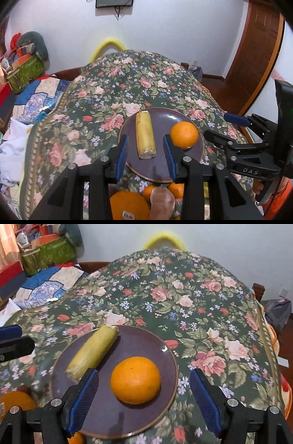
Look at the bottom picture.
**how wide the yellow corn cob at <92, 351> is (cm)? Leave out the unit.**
3.8

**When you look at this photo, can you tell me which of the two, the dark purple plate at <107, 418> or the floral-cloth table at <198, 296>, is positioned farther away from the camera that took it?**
floral-cloth table

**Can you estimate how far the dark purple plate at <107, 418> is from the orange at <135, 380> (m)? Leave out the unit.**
0.067

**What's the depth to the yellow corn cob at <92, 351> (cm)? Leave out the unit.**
22.2

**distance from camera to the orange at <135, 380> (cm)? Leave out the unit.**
17.3

